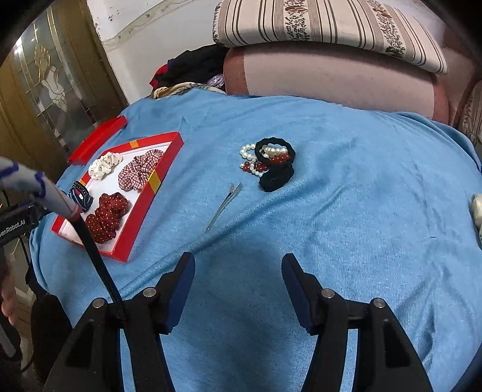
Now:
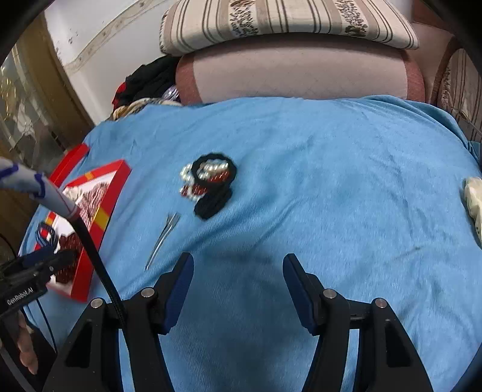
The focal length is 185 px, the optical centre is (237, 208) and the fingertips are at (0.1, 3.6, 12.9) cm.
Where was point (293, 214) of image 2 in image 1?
[343, 196]
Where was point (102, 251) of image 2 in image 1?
[151, 213]
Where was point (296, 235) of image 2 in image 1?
[345, 211]
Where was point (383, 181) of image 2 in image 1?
[409, 184]
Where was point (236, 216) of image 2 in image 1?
[296, 192]
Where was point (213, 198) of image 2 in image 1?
[276, 175]
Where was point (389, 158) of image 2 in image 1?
[414, 167]
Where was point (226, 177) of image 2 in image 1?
[286, 160]
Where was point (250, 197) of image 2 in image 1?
[309, 178]
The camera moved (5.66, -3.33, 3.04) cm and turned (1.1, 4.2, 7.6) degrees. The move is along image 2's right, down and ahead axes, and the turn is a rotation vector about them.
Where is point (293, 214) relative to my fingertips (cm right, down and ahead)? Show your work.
In image 1: (343, 196)
Lens distortion: too large to triangulate
Depth by eye ≈ 18.5 cm
Right of the camera ≈ 5.8 cm
Down from the camera ≈ 0.7 cm
Offset = (right, down, depth) − fingertips = (5.8, 0.7, 18.5) − (0.1, 3.6, 12.9) = (5.7, -2.9, 5.6) cm
Is that point where the fingertips would close? no
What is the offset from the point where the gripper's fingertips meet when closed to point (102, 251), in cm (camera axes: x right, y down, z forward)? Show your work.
In image 1: (151, 213)
Lens distortion: too large to triangulate
Depth by eye ≈ 21.4 cm
Right of the camera ≈ -20.0 cm
Down from the camera ≈ 6.3 cm
Offset = (right, down, depth) − fingertips = (-20.0, 6.3, 21.4) − (0.1, 3.6, 12.9) = (-20.1, 2.7, 8.5) cm
Is that point where the fingertips would close? no
